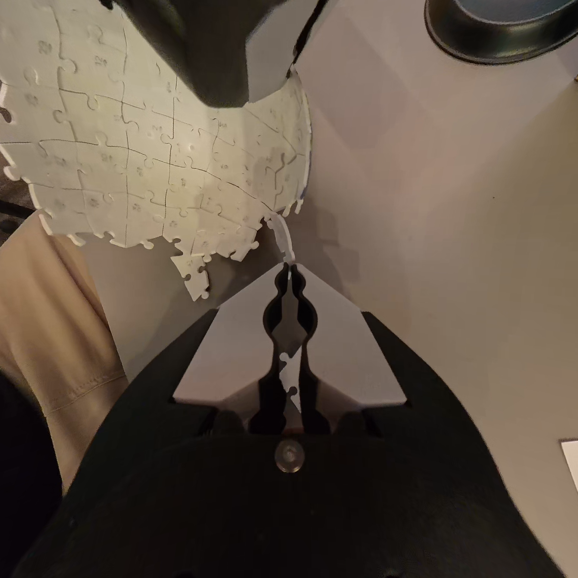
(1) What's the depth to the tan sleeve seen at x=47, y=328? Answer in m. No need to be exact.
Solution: About 0.23 m.
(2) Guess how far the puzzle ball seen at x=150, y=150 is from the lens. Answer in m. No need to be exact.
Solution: Its depth is about 0.16 m.
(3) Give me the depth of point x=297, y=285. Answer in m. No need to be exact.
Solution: Point x=297, y=285 sits about 0.12 m away.
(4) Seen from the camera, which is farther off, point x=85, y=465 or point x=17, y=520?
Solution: Point x=17, y=520 is the more distant one.
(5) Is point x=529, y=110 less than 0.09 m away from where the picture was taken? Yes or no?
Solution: No.
